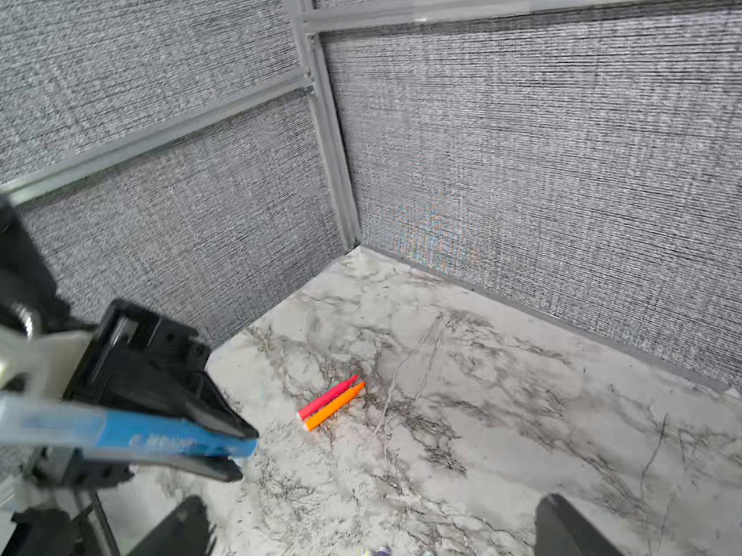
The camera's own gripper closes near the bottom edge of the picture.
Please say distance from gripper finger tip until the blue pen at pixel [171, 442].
139 millimetres in a straight line.
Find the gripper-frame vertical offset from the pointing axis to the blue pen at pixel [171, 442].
Move the gripper 55 millimetres down.
